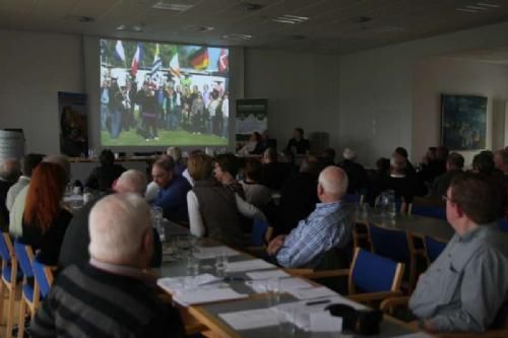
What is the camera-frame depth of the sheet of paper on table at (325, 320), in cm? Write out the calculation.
Edge pixels: (309, 321), (342, 321)
Real size across the view ≈ 13.2 cm
Apparent size = 342 − 309 = 33 px
Focal length ≈ 550 px
Depth = focal length × real size / apparent size = 550 × 13.2 / 33 = 220.0 cm
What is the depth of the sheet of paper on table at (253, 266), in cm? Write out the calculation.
Edge pixels: (225, 270), (274, 264)
Real size across the view ≈ 28.5 cm
Apparent size = √((274 − 225)² + (270 − 264)²) = 49 px
Depth = focal length × real size / apparent size = 550 × 28.5 / 49 = 319.9 cm
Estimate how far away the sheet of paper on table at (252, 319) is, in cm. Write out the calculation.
Edge pixels: (223, 320), (278, 315)
Real size across the view ≈ 22.8 cm
Apparent size = √((278 − 223)² + (320 − 315)²) = 55 px
Depth = focal length × real size / apparent size = 550 × 22.8 / 55 = 228.0 cm
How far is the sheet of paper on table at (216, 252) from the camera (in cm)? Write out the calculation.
Edge pixels: (193, 255), (238, 251)
Real size across the view ≈ 29.2 cm
Apparent size = √((238 − 193)² + (255 − 251)²) = 45 px
Depth = focal length × real size / apparent size = 550 × 29.2 / 45 = 356.9 cm
